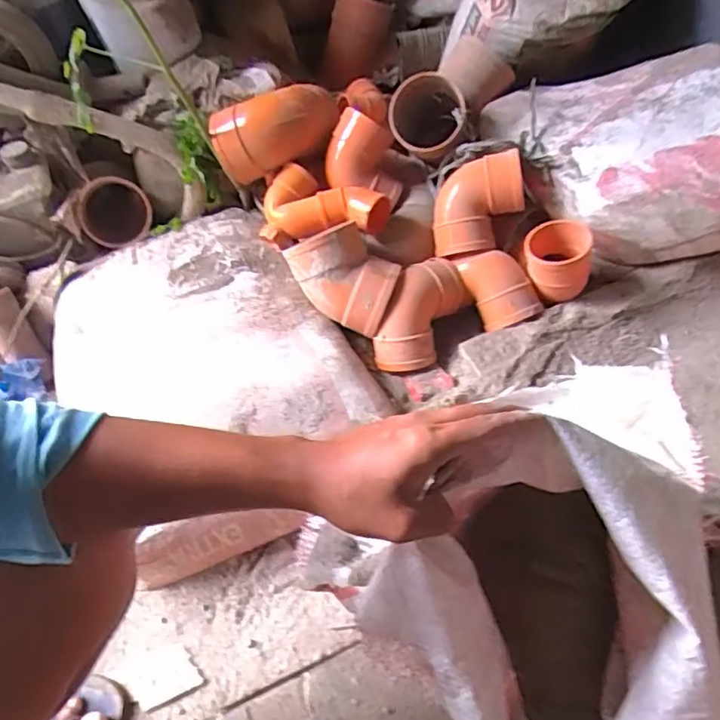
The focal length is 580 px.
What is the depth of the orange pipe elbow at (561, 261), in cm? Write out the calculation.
Edge pixels: (558, 219), (558, 303)
Real size ~ 12.3 cm
Size in pixels = 303 - 219 = 84 px
Depth = focal length * real size / size in pixels = 580 * 12.3 / 84 = 84.9 cm
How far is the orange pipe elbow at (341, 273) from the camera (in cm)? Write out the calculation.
Edge pixels: (284, 250), (378, 330)
Real size ~ 17.9 cm
Size in pixels = sqrt((378 - 284)**2 + (330 - 250)**2) = 123 px
Depth = focal length * real size / size in pixels = 580 * 17.9 / 123 = 84.4 cm
